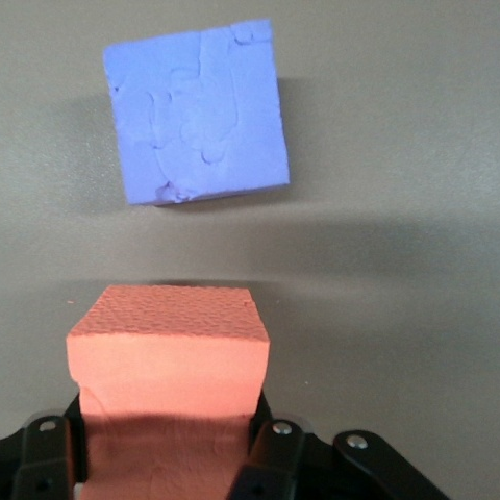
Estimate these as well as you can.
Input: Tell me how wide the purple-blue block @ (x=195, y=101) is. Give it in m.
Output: 0.060 m
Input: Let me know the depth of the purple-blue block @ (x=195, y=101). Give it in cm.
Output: 14.6 cm
